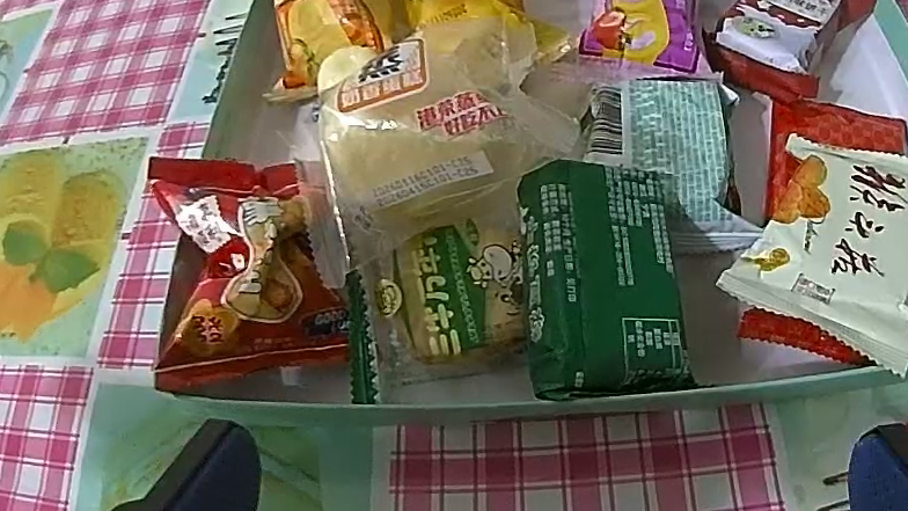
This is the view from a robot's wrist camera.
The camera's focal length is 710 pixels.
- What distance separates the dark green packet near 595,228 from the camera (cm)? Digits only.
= 20.9
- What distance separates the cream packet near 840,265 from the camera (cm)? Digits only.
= 21.1
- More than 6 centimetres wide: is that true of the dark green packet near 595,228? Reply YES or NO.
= NO
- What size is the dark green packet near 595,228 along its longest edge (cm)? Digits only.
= 6.9
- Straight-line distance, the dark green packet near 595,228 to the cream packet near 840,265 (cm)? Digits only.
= 7.9
